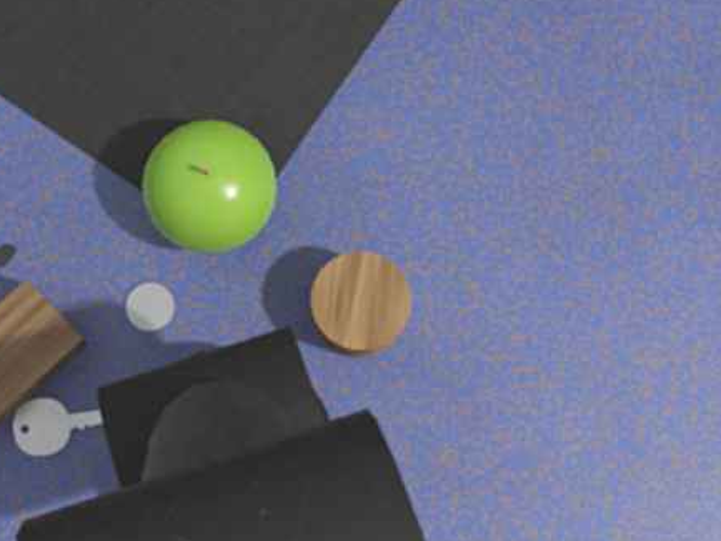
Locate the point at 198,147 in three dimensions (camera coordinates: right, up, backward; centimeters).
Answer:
(-7.2, 5.5, -68.0)

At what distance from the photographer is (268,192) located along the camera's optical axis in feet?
2.275

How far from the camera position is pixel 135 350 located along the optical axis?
72.2 cm

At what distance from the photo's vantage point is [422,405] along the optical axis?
72.4 centimetres

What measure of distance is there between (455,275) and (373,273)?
5.6 centimetres

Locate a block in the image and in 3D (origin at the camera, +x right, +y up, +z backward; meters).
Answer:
[5,358], at (-0.163, -0.041, -0.696)

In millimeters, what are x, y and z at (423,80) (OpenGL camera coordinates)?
(31, 93, -749)

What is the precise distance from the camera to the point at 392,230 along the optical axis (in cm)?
73.7

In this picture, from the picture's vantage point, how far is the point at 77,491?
2.329ft

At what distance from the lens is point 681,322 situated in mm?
737

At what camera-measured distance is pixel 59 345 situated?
698mm

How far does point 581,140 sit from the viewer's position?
74.8cm
